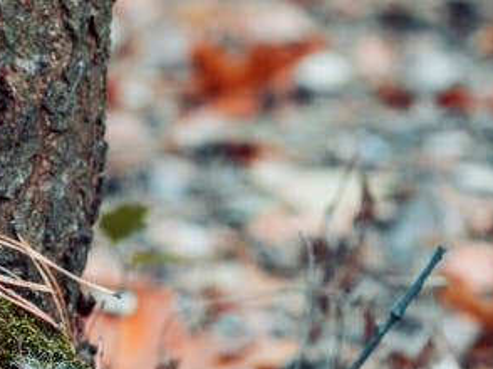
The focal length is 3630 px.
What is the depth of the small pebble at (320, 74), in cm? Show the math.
Endpoints: (293, 74), (354, 74)
Actual size ≈ 5.4 cm
Apparent size = 354 - 293 = 61 px
Distance = focal length · actual size / apparent size = 3630 · 5.4 / 61 = 321.3 cm
